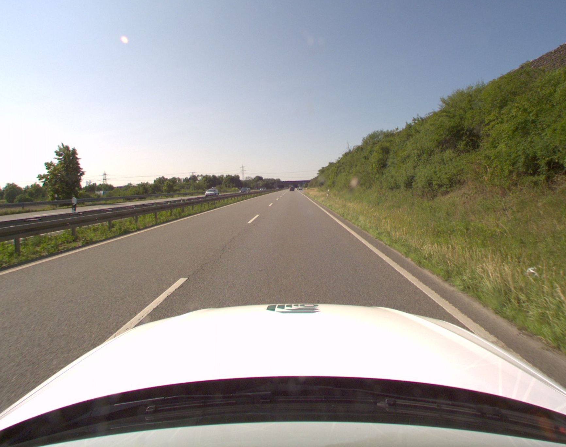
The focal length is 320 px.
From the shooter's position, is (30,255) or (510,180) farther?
(510,180)

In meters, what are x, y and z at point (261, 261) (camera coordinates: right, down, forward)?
(-0.45, 0.74, 6.71)

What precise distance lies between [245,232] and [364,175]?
19973 mm

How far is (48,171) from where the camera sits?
33.3 meters

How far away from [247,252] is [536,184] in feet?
28.7

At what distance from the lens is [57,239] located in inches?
388

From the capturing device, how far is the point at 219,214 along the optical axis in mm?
17781

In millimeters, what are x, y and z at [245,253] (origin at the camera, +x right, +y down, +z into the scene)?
(-863, 641, 7434)

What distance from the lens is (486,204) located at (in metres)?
10.3

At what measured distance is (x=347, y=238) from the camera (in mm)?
9153

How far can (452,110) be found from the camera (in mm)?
16845

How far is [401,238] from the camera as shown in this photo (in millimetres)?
7953

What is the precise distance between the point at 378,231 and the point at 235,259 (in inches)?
184

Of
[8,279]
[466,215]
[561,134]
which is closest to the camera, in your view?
[8,279]

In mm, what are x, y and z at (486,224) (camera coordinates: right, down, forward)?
(5971, 16, 9281)

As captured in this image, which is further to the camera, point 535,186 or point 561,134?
point 535,186

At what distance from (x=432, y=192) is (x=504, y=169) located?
400 centimetres

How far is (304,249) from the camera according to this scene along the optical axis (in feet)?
25.4

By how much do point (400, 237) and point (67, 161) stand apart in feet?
124

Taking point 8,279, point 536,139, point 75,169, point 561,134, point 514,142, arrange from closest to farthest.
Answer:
point 8,279 → point 561,134 → point 536,139 → point 514,142 → point 75,169

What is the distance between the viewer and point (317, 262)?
6.38 meters

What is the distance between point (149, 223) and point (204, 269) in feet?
31.2
